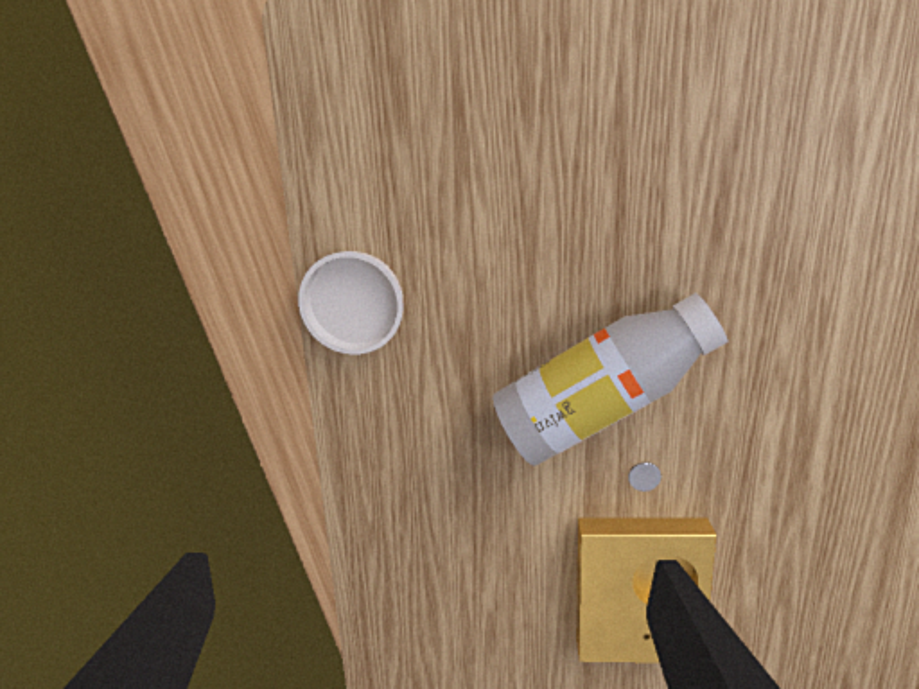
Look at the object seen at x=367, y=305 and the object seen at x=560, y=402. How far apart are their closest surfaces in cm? 6
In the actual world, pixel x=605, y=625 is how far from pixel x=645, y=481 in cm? 10
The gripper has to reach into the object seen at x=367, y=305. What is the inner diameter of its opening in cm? 5
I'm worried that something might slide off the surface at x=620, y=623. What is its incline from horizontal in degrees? 0
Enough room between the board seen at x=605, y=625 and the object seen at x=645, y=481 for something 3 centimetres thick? No
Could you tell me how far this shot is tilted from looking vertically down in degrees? 19
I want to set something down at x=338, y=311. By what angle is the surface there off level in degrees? 0
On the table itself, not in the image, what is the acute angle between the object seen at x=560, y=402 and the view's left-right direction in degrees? 34
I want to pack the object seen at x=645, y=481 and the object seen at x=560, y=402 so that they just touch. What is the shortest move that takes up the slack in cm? 5
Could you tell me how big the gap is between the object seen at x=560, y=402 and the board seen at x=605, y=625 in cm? 6
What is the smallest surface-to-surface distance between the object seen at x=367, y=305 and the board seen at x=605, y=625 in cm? 16
